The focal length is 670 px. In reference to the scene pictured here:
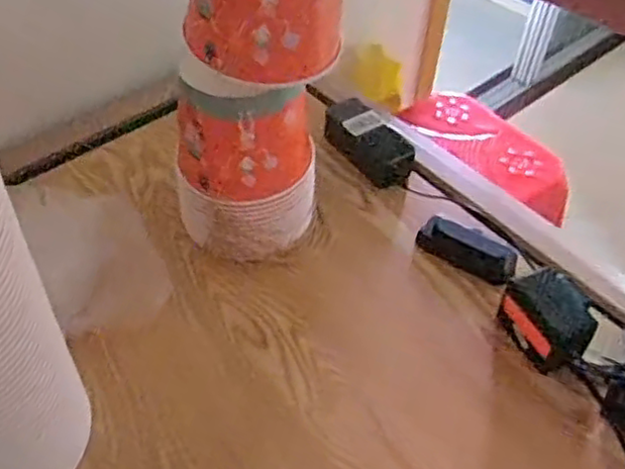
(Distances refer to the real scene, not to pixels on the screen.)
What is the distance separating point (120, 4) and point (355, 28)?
1.582ft

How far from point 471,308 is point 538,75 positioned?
5.251 feet

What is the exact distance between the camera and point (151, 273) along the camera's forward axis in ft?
2.526

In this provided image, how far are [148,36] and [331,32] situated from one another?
54.4 cm

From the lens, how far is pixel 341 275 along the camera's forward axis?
0.792 metres

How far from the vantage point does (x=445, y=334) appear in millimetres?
763

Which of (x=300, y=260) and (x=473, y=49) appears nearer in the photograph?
(x=300, y=260)

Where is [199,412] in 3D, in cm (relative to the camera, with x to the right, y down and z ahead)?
(-11.7, 17.9, 68.8)

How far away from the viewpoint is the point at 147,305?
2.463 ft

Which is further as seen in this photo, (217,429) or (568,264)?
(568,264)

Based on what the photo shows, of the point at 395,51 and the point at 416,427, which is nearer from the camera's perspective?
the point at 416,427

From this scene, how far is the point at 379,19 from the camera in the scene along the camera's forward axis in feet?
4.287

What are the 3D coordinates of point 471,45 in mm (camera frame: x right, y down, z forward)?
(480, -590, 2164)

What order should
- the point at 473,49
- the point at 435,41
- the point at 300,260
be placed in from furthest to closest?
the point at 473,49
the point at 435,41
the point at 300,260

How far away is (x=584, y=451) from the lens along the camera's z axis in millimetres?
692

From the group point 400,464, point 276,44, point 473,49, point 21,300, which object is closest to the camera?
point 21,300

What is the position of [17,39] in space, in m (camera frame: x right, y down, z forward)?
(-0.460, -0.303, 0.974)

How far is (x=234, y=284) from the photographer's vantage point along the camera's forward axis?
77.4 cm

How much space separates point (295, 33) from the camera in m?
0.592

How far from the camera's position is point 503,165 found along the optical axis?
1.167 meters

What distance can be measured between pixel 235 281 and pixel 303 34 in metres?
0.304

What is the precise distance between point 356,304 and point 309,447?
171 millimetres

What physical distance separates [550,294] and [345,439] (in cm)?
24.5
